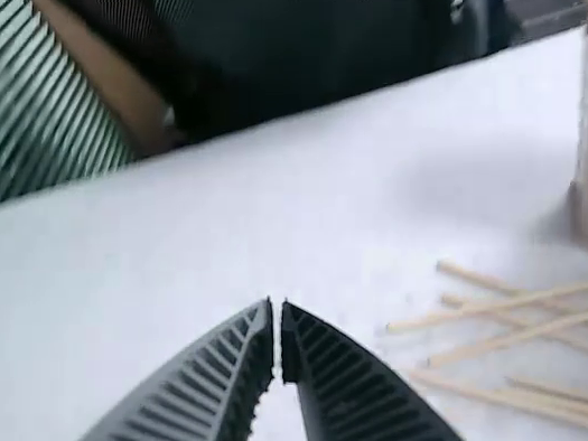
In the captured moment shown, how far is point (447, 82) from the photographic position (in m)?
0.437

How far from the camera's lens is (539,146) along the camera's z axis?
358 mm

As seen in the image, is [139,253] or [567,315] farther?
[139,253]

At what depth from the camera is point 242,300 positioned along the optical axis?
1.165 ft

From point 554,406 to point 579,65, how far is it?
27.4 cm

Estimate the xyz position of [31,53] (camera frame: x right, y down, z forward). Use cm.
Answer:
(-43.2, -27.6, 83.3)

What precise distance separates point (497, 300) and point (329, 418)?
0.228 m

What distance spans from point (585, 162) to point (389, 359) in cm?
15.1

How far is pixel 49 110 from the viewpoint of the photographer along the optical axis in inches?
33.67

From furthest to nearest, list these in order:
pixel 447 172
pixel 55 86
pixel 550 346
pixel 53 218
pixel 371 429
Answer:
pixel 55 86, pixel 53 218, pixel 447 172, pixel 550 346, pixel 371 429

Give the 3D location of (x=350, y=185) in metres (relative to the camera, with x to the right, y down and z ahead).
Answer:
(0.044, -0.028, 0.397)

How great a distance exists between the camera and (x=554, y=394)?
0.828ft

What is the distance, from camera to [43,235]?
1.609 ft

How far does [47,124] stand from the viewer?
2.776 feet

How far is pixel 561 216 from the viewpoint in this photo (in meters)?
0.312

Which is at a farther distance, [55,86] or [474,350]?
[55,86]

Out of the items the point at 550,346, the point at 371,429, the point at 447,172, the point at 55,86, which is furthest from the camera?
the point at 55,86

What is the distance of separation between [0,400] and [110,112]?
736 mm

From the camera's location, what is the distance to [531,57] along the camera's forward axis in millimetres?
420

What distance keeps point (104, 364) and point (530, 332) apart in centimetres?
27.3

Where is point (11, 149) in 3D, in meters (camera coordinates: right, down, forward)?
(-0.431, -0.109, 0.775)

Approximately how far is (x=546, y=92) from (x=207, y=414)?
0.387 meters

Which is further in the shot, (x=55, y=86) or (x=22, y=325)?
(x=55, y=86)
